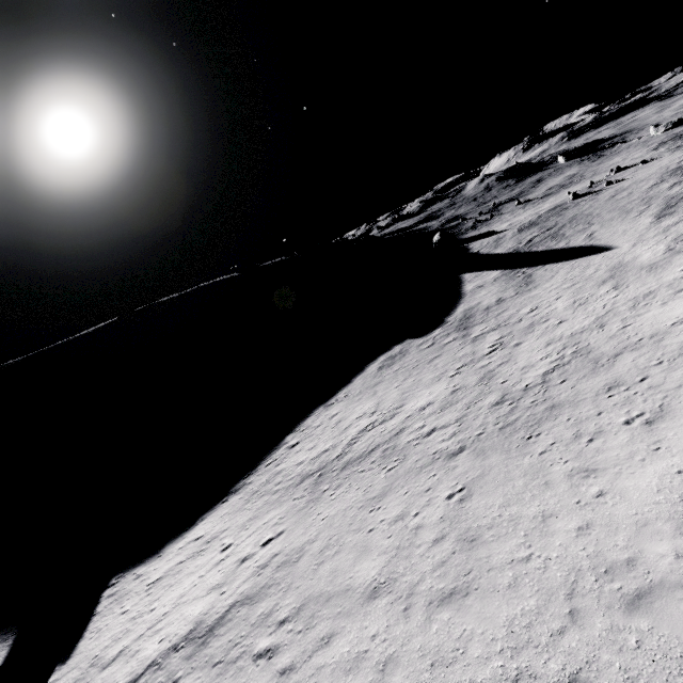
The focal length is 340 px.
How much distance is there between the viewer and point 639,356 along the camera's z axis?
14805 mm

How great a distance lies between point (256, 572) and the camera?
15.0 metres

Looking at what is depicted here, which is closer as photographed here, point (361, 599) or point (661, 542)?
point (661, 542)

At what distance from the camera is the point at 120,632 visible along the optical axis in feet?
54.3

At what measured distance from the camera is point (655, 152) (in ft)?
206

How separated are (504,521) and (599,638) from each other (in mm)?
3666

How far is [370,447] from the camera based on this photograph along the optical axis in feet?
63.9

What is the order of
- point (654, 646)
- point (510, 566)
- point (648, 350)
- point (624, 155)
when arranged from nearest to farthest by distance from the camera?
point (654, 646) < point (510, 566) < point (648, 350) < point (624, 155)

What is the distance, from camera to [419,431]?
18359 millimetres

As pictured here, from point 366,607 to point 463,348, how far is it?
19863mm

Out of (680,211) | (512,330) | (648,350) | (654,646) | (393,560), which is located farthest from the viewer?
(680,211)

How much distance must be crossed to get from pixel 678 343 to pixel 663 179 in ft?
120

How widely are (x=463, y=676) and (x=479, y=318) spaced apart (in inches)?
1090

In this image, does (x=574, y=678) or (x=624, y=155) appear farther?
(x=624, y=155)

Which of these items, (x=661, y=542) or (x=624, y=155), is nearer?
(x=661, y=542)

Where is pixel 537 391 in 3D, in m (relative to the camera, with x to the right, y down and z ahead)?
(9.33, 2.36, 16.27)

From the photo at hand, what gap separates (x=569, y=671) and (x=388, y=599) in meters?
4.78

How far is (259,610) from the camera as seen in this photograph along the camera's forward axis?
12.6m

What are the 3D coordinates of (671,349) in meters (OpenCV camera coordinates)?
(13.73, 0.33, 14.20)

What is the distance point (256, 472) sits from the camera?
83.8ft

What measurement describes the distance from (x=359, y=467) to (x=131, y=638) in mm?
12860

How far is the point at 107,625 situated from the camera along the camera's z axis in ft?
57.7

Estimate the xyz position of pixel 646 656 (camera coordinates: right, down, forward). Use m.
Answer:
(5.64, 5.84, 6.32)
